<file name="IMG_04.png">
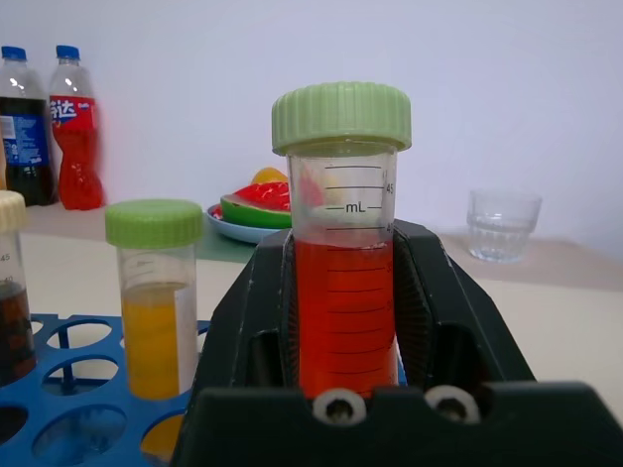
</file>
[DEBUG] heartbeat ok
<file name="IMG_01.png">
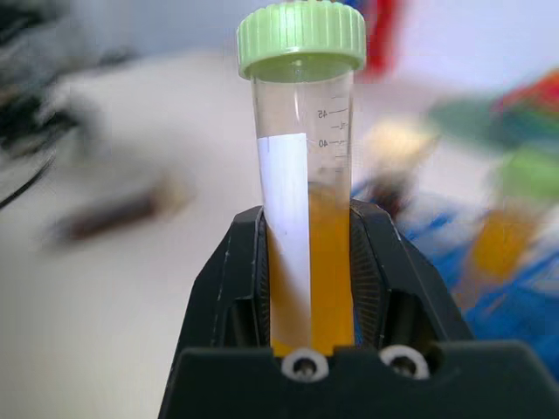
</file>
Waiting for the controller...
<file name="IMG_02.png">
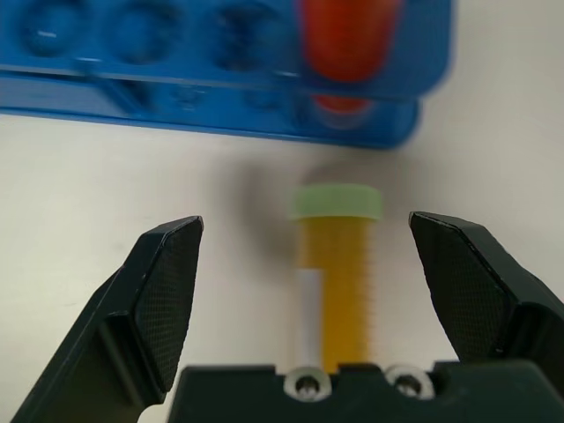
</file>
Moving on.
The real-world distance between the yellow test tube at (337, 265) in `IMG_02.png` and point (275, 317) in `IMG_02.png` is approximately 1.6 inches.
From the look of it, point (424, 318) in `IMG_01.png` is 2.4 inches from the camera.
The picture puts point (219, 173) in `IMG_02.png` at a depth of 6.3 inches.
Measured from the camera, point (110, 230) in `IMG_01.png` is 12.2 inches away.
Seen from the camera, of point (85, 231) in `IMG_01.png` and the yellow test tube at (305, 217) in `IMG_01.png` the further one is point (85, 231) in `IMG_01.png`.
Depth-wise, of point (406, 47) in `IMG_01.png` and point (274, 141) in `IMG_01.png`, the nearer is point (274, 141) in `IMG_01.png`.
